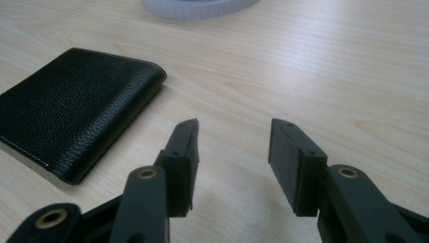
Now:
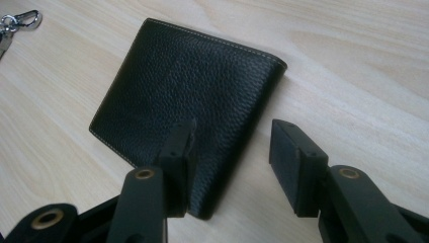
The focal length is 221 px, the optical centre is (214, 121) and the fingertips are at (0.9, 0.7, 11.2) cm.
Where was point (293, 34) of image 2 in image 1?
[177, 66]
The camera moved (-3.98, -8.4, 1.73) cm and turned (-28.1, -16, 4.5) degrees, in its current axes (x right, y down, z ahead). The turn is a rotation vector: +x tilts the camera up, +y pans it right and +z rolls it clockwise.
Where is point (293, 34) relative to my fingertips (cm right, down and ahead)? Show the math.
Match in image 1: (177, 66)
Lens distortion: small
Without the rotation = (177, 66) rotated by (28.1, 16, -4.5) degrees = (228, -75)
Shift in y = -75 - 34 = -109 px
Pixels from centre = -75 - 121 = -196 px
Depth = (focal length * move down - pixels from centre * move ahead) / shift = (221 * (-8.4) - (-196) * 1.73) / (-109) = (-1856.4 - (-339.08)) / (-109) = -1517.32 / (-109) = 13.9 cm
Right of the camera = (x - centre x) * depth / focal length = (293 - 214) * 13.9 / 221 = 5.0 cm
Down from the camera = (y - centre y) * depth / focal length = (34 - 121) * 13.9 / 221 = -5.5 cm
Offset = (right, down, depth) - fingertips = (5.0, -5.5, 13.9) - (0.9, 0.7, 11.2) = (4.1, -6.2, 2.7) cm
Would the fingertips close on that exact spot? no
